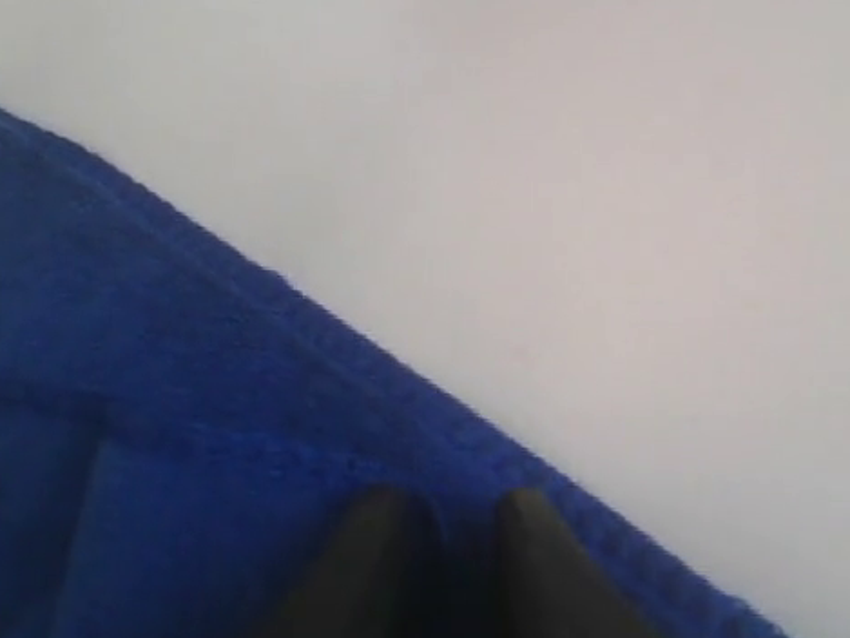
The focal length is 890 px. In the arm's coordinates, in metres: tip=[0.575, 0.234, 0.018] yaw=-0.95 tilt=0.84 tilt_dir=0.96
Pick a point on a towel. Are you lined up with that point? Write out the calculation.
Towel: at (91, 339)
Spot straight below the gripper: (456, 562)
Gap right in the picture ≈ -0.072 m
Gap up in the picture ≈ 0.043 m
Picture right, in the arm's axes = (cos(yaw), sin(yaw)) = (cos(-0.95), sin(-0.95)) = (0.582, -0.813)
Picture up, in the arm's axes = (-sin(yaw), cos(yaw)) = (0.813, 0.582)
Move = gap right * picture right + gap up * picture up = -0.072 * (0.582, -0.813) + 0.043 * (0.813, 0.582) = (-0.007, 0.084) m
Target = tip + move = (0.575, 0.234) + (-0.007, 0.084) = (0.568, 0.318) m
Distance to move = sqrt((-0.007)^2 + 0.084^2) = 0.084 m
Lined up (within 0.02 m)? 0.084 >= 0.02, so no
